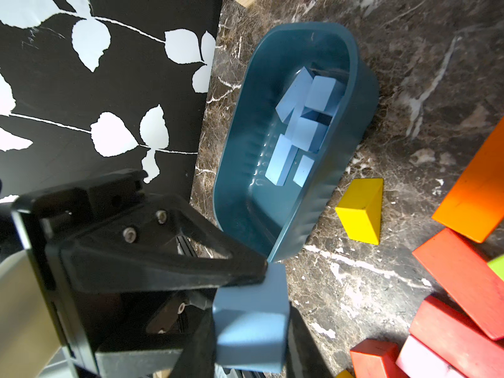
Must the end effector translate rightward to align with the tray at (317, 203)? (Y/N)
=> Y
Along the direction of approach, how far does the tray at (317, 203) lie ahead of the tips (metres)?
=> 0.129 m in the pointing direction.
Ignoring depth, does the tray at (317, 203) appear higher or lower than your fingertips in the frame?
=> The tray at (317, 203) is higher in the frame.
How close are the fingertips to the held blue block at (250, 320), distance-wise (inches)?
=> 0.6 in, roughly.
